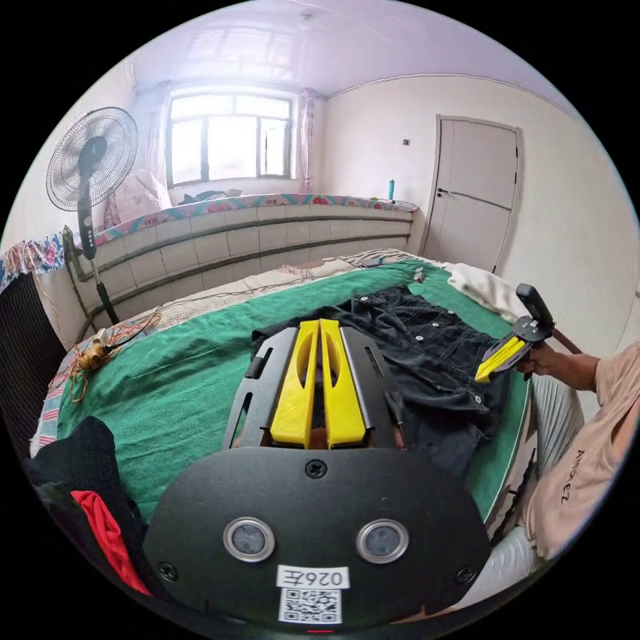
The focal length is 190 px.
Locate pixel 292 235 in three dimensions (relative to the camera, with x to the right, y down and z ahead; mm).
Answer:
(-241, -713, 1370)

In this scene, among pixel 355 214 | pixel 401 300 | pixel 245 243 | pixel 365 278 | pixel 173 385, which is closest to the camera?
pixel 173 385

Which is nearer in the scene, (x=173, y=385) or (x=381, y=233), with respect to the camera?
(x=173, y=385)

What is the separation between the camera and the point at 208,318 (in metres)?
0.473

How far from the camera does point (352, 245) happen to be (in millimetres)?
1825

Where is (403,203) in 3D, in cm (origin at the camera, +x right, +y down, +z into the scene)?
(107.4, -162.7, 205.2)

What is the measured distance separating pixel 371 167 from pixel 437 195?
1154mm

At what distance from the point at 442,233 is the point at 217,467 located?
2.821m

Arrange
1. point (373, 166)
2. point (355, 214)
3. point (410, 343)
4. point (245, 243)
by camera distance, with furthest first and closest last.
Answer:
point (373, 166) > point (355, 214) > point (245, 243) > point (410, 343)

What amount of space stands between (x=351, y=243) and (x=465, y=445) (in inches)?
74.64

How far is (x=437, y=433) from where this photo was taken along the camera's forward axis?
25.5cm

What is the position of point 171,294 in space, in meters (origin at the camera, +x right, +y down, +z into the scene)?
(-1.011, -0.213, 1.005)

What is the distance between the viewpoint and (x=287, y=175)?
2.727 meters

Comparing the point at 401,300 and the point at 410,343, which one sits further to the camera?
the point at 401,300

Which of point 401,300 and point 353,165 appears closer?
point 401,300

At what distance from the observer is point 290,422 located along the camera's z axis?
0.066 metres

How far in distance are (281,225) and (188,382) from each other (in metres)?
1.280

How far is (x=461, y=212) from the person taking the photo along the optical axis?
65.57 inches

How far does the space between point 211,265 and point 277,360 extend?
1.321 metres

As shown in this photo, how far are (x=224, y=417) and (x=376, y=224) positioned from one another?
2.186 meters

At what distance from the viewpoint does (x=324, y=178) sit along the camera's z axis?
116.18 inches

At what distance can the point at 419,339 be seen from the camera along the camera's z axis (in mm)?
444

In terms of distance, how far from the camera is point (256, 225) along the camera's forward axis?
1.155 m
